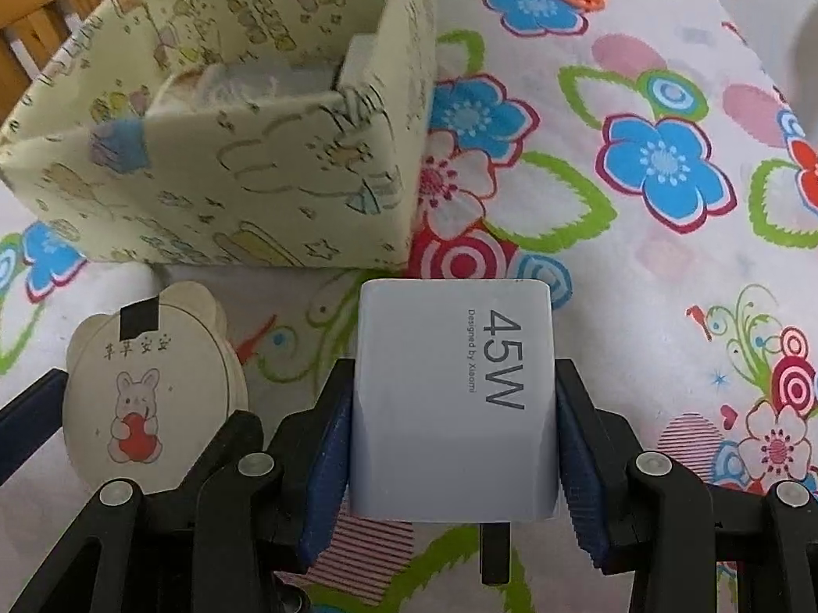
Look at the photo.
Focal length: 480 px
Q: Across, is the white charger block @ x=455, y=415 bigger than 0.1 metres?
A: No
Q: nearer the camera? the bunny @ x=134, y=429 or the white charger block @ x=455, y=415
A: white charger block
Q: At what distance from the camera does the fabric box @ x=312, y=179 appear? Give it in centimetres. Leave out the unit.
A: 15.7
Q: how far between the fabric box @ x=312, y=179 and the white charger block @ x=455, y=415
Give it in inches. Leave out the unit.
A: 3.8
